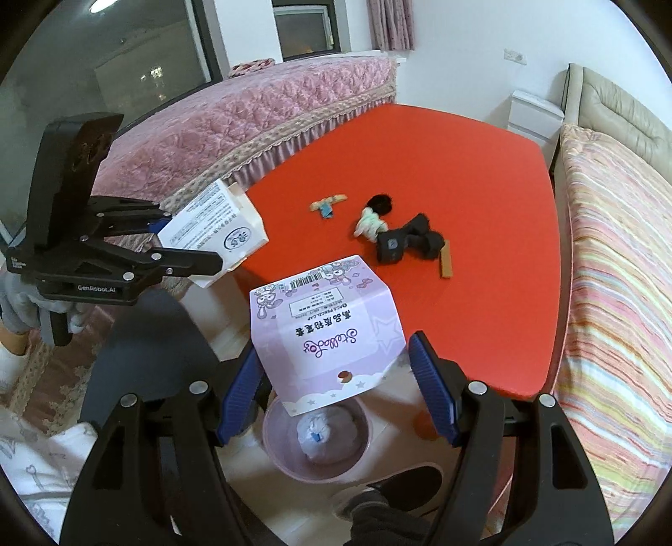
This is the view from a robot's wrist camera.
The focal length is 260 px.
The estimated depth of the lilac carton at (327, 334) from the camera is 4.3 inches.
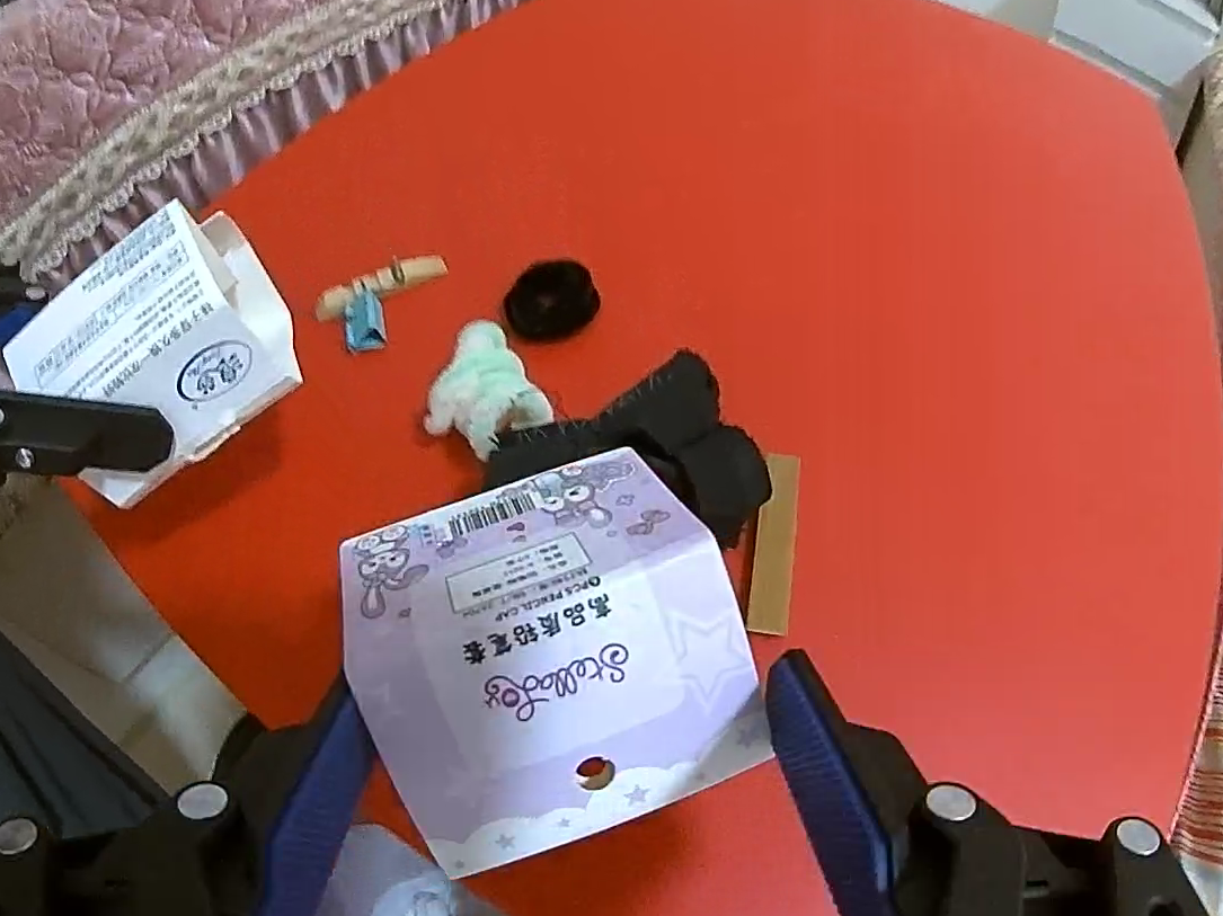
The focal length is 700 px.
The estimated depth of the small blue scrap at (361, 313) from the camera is 10.6 inches.
